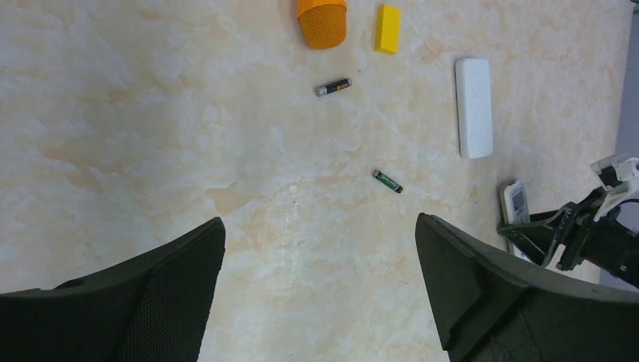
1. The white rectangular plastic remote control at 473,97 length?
135 mm
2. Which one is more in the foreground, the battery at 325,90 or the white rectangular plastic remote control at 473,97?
The battery
